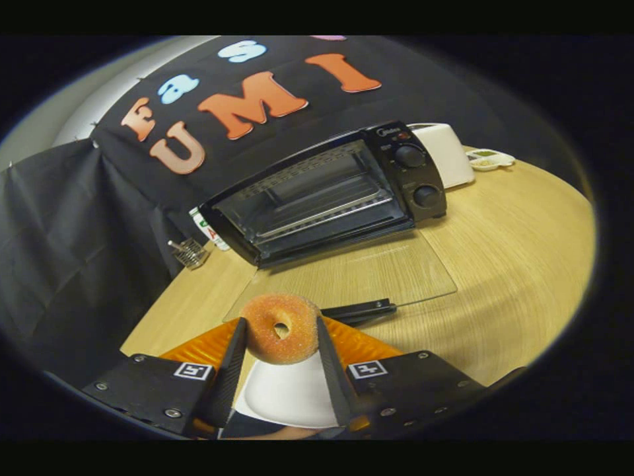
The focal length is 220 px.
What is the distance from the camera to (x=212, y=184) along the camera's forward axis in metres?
0.950

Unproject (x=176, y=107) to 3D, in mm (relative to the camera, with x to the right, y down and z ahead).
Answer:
(-610, -720, 658)

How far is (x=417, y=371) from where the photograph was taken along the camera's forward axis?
0.061 m

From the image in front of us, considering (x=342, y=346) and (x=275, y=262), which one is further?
(x=275, y=262)

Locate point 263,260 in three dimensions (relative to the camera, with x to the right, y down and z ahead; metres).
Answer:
(-0.098, 0.047, 0.385)

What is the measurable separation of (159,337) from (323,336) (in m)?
0.479

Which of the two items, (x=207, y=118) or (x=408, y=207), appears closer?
(x=408, y=207)

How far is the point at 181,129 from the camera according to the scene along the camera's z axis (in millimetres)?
741

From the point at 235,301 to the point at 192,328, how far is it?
0.115 m

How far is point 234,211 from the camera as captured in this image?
357 mm

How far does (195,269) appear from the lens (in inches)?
26.16

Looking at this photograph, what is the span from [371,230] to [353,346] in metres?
0.244

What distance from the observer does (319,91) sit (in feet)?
2.133

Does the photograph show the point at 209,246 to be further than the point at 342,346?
Yes

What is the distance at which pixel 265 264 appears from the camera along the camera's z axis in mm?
376

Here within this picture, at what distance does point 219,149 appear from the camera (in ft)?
2.710

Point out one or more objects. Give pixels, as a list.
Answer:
- table [513, 251]
- white plate [286, 396]

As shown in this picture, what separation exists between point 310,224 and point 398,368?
0.290 meters
